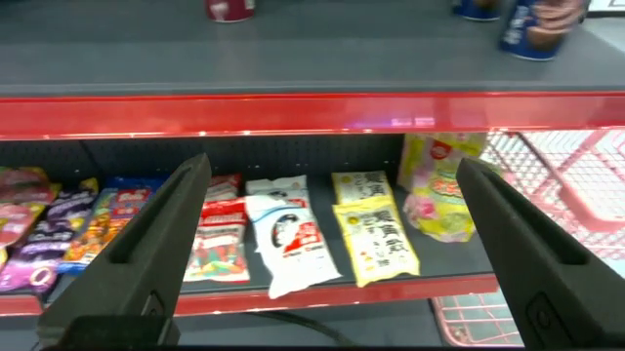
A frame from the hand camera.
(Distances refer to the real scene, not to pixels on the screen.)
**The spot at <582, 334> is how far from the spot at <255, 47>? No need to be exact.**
0.33 m

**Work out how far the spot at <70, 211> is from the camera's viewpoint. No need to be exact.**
0.60 m

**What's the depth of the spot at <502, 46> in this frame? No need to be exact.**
0.34 m

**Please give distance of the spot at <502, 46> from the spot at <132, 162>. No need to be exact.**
0.64 m

